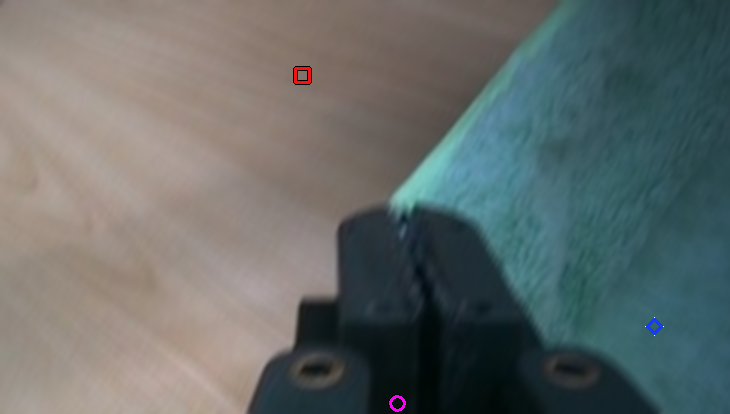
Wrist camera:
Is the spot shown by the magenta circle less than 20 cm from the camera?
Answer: yes
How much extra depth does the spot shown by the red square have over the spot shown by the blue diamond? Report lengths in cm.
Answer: 11.2 cm
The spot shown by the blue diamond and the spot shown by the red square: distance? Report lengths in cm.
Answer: 17.6 cm
